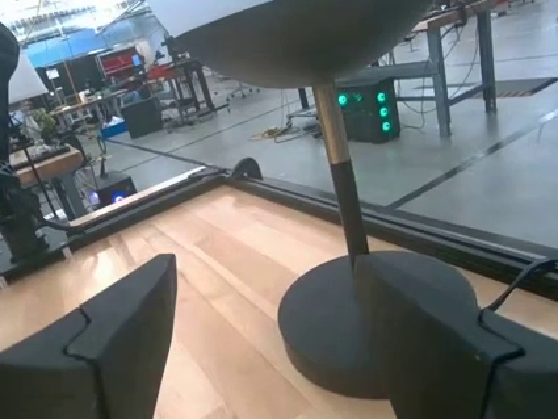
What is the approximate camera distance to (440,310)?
80 mm

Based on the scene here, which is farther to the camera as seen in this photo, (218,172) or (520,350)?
(218,172)

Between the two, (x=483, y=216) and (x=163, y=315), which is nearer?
(x=163, y=315)

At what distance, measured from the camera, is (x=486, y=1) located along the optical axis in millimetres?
3517

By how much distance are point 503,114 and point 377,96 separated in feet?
3.222

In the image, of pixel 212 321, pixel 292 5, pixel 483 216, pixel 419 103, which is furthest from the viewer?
pixel 419 103

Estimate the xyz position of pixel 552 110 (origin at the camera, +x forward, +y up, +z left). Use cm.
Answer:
(331.8, 71.9, -197.6)

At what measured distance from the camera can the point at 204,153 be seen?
14.134ft

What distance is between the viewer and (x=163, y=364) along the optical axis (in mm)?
89

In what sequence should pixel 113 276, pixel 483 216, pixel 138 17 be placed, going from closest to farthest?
pixel 113 276
pixel 483 216
pixel 138 17

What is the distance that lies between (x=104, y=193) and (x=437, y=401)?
110.18 inches

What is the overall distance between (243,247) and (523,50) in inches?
220.37

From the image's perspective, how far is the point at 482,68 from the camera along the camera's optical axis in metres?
3.713

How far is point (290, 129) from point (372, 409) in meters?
4.118

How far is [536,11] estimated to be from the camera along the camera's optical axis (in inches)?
212.66

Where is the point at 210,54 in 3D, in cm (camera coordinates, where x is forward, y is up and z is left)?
(25.1, 9.3, 4.1)

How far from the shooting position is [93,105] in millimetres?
4611

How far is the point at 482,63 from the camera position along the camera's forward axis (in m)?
3.701

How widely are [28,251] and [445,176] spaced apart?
8.151 ft

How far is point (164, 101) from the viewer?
536.2 centimetres

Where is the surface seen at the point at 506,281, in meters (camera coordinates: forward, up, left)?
(0.386, -0.062, -0.193)

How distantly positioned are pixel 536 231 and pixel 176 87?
436.4 cm
